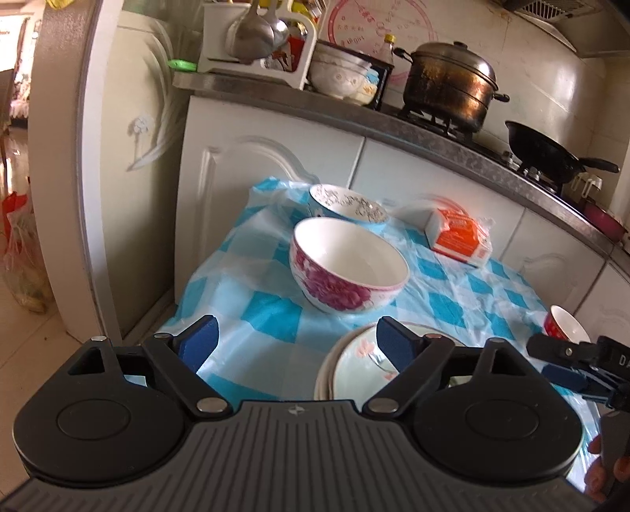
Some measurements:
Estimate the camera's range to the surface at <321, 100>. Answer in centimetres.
approx. 47.7 cm
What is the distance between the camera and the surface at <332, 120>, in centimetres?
approx. 50.1 cm
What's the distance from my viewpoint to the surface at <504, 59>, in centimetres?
approx. 69.0 cm
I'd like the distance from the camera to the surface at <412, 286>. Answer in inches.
approx. 14.5 in
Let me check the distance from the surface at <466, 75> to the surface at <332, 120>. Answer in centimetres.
approx. 37.4 cm
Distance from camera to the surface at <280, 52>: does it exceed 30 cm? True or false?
true
